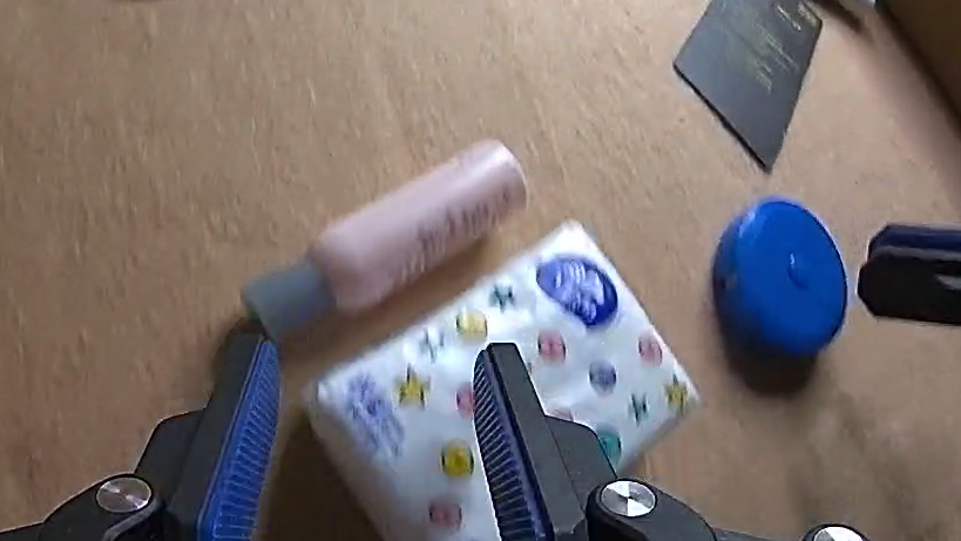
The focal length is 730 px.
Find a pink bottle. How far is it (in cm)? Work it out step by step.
Location: (369, 255)
Endpoints: (261, 321), (517, 162)
Size in the image = √((517 − 261)² + (321 − 162)²) = 301 px
Actual size ≈ 7.0 cm
Distance = focal length × actual size ÷ size in the image = 730 × 7.0 ÷ 301 = 17.0 cm
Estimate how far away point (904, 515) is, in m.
0.174
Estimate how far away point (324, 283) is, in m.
0.156
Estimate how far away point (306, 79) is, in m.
0.198
